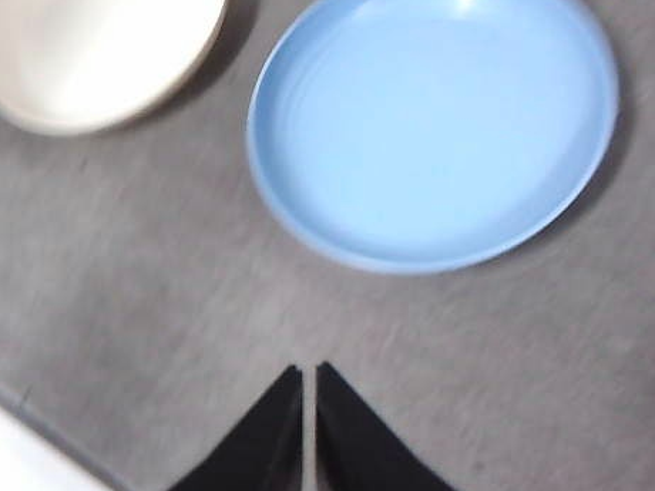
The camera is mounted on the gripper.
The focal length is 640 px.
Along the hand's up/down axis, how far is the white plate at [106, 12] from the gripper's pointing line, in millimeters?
Around 51 mm up, I think.
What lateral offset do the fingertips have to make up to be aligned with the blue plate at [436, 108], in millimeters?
My estimate is 76 mm to the right.
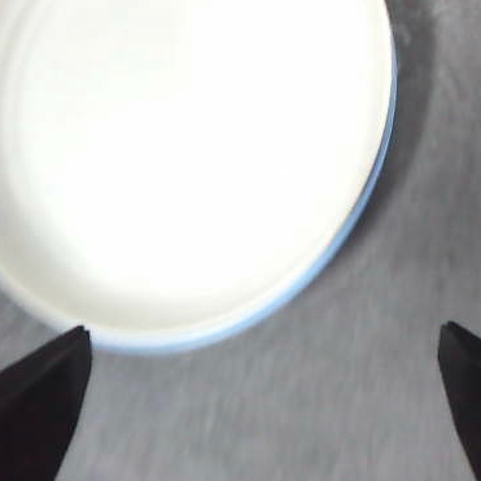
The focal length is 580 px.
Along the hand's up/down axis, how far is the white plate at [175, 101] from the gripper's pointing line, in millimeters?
Around 19 mm up, I think.
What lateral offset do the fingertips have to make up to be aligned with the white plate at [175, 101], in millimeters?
My estimate is 41 mm to the left.
